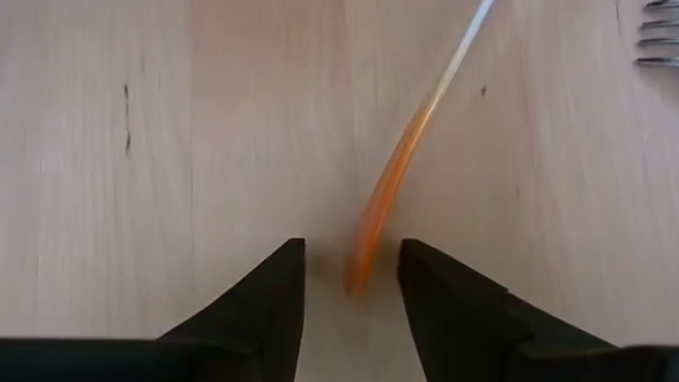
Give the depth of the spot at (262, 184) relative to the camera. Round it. Around 12 centimetres
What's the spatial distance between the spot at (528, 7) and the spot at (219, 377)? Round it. Around 12 centimetres
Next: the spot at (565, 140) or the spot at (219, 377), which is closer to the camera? The spot at (219, 377)
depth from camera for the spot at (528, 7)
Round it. Around 12 centimetres
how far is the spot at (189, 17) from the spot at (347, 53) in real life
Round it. Around 5 centimetres
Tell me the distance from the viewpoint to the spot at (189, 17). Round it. Around 12 centimetres
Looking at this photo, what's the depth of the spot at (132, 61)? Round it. Around 12 centimetres
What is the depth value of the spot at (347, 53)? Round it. Around 12 centimetres
